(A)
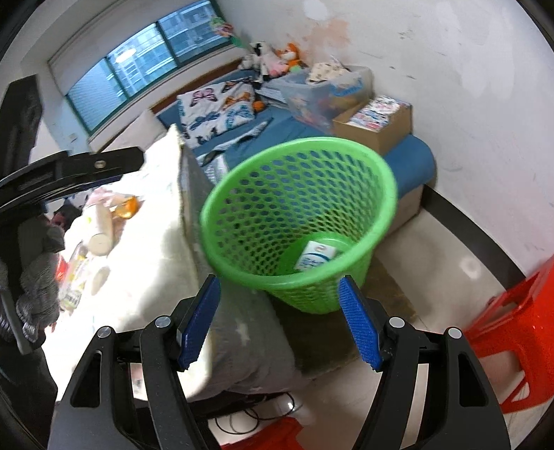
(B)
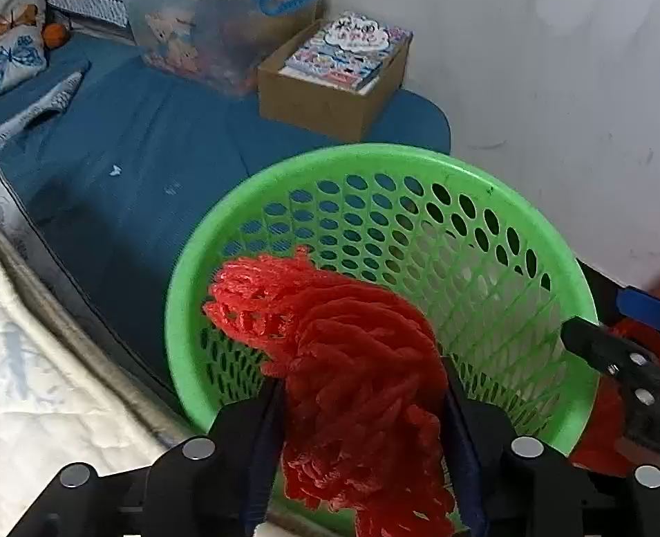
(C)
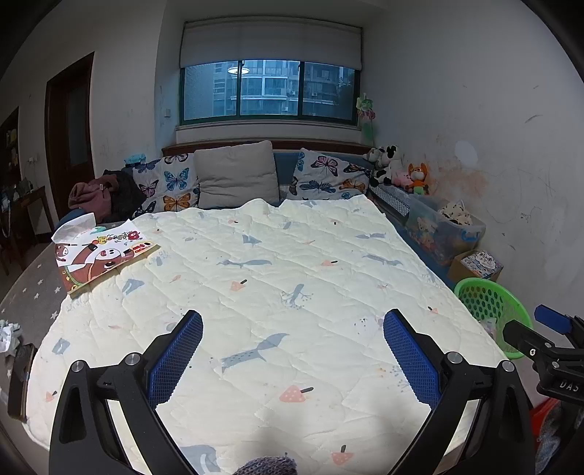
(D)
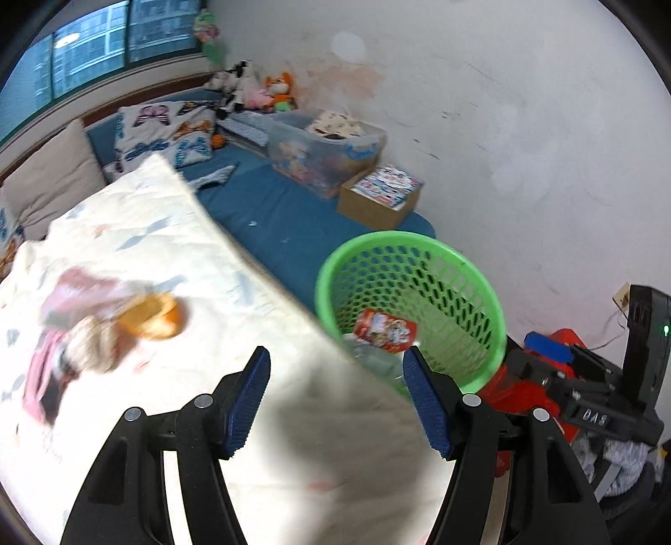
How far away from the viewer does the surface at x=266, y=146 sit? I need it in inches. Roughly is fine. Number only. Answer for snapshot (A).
38
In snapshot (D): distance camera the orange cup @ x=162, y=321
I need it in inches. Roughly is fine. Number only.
8
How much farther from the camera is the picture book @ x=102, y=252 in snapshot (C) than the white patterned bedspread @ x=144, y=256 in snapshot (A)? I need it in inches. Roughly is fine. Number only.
6
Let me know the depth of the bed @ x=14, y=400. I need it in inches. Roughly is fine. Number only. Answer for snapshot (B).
6
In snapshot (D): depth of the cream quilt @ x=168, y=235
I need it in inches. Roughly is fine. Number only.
11
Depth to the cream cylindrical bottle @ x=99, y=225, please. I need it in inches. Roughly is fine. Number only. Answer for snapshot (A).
11
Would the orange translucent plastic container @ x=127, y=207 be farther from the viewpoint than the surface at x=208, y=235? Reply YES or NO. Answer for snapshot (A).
YES.
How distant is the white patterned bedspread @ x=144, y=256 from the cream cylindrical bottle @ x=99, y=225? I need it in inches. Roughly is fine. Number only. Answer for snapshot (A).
6
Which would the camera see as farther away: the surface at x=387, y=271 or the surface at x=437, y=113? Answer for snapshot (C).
surface at x=437, y=113
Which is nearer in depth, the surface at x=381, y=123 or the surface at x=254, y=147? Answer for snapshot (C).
surface at x=254, y=147
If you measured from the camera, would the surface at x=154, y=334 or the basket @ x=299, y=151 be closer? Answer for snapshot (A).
surface at x=154, y=334
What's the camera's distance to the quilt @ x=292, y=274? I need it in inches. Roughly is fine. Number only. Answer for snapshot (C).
16
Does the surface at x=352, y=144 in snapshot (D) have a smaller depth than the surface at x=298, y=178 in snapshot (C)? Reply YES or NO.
YES.
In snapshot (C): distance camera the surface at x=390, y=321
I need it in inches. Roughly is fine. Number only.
4
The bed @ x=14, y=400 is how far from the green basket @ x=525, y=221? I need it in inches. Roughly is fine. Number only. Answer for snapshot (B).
14
